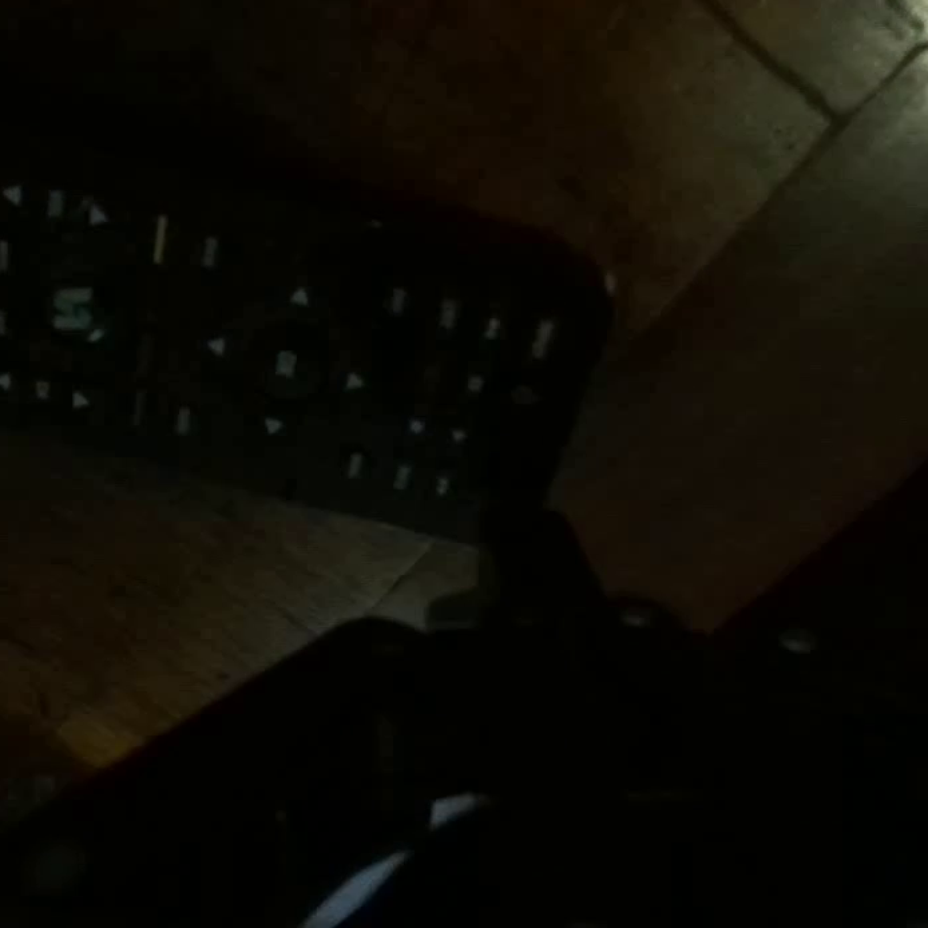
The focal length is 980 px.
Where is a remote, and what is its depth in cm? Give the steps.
Position in the image: (317, 341)
Edges: (75, 443), (146, 148)
Size in the image = sqrt((146 - 75)^2 + (443 - 148)^2) = 303 px
True size ≈ 5.6 cm
Distance from the camera = focal length * true size / size in the image = 980 * 5.6 / 303 = 18.1 cm
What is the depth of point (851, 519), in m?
0.201
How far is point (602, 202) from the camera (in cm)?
17.7
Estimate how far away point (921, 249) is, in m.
0.175
